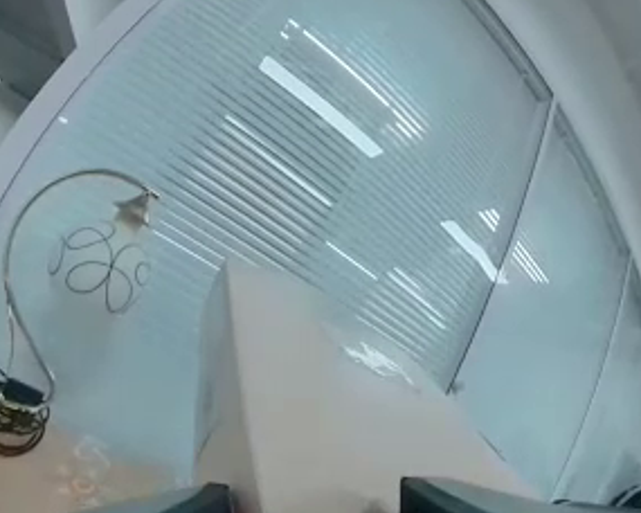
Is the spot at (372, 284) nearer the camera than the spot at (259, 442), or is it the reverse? the spot at (259, 442)
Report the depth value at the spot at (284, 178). 69.7 centimetres
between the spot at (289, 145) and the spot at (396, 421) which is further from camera the spot at (289, 145)
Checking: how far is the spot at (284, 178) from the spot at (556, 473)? 168.1 centimetres
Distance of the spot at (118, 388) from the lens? 52.1 centimetres
